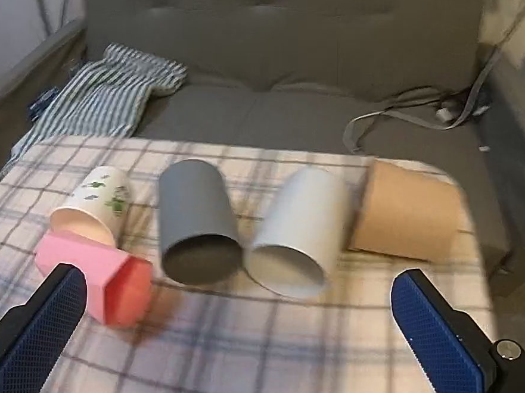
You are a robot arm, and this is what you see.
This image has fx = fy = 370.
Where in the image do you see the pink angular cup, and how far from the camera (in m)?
(x=98, y=278), 0.248 m
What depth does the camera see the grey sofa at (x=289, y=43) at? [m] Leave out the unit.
0.905
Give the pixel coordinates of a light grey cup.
(x=301, y=233)
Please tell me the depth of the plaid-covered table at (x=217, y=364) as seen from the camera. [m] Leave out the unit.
0.252
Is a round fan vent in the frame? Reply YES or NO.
NO
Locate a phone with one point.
not in frame
